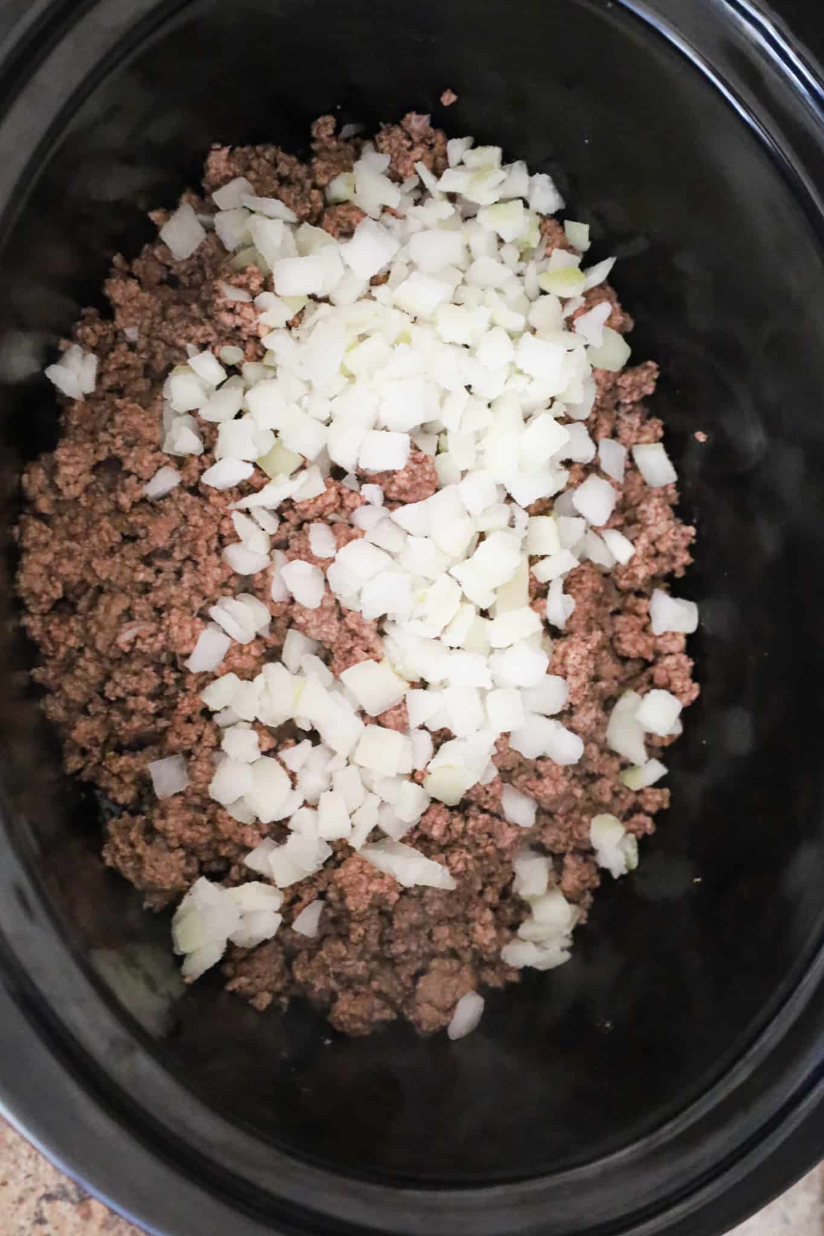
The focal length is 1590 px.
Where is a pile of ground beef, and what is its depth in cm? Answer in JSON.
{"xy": [173, 571], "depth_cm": 37.1}
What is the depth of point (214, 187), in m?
0.380
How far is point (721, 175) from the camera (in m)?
0.354
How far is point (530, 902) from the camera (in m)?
0.386
